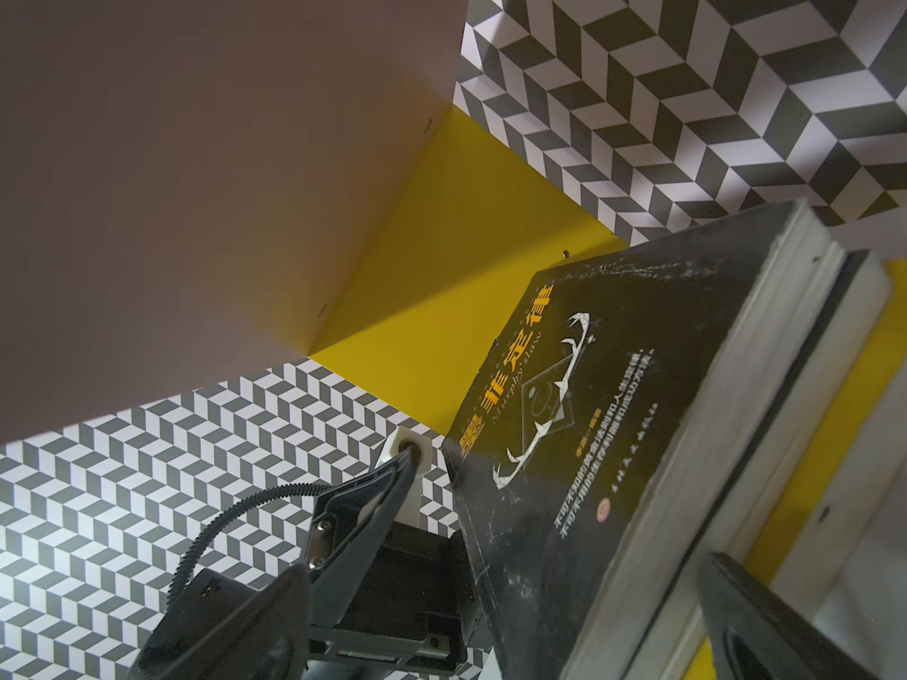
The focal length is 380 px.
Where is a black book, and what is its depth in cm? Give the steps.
Position in the image: (644, 353)
Opposite edges: (493, 634), (720, 220)
Apparent size = √((720 − 493)² + (634 − 220)²) = 472 px
True size ≈ 12.5 cm
Distance = focal length × true size / apparent size = 380 × 12.5 / 472 = 10.1 cm
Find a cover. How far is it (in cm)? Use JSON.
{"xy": [587, 382], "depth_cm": 12.8}
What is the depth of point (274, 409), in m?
0.581
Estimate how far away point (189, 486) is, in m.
0.546
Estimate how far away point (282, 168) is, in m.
0.118
